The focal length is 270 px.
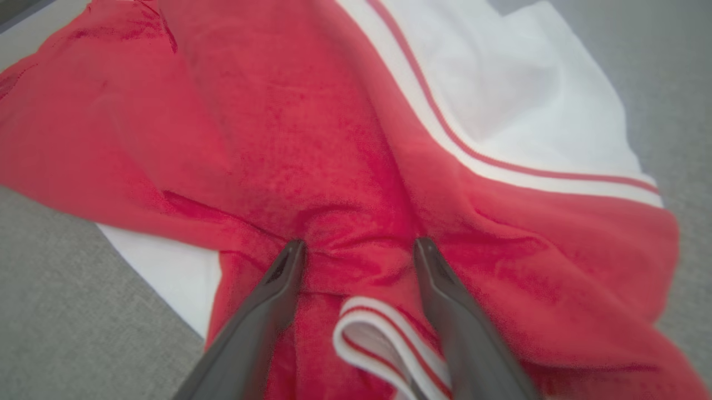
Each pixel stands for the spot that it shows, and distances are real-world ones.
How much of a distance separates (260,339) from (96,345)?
0.077m

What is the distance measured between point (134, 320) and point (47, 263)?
0.065 meters

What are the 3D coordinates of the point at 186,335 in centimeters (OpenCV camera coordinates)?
(-5.6, 3.8, 8.9)

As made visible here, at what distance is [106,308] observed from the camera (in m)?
0.099

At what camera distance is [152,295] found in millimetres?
98

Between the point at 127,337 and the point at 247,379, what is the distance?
6.6cm

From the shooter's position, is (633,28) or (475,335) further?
(633,28)

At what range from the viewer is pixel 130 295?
9.9cm

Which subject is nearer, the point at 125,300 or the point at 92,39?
the point at 125,300

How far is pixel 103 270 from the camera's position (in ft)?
0.350

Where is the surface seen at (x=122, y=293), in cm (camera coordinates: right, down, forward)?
(-8.8, 2.8, 10.0)

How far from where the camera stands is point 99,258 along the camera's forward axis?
0.110 m

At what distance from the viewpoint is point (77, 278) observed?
10.8cm

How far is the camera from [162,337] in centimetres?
9.0

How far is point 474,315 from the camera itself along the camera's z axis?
0.231 ft

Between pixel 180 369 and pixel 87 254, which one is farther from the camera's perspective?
pixel 87 254

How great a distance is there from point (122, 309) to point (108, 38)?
0.472 ft

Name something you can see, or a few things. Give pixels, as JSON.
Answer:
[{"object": "garment", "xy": [311, 139]}]
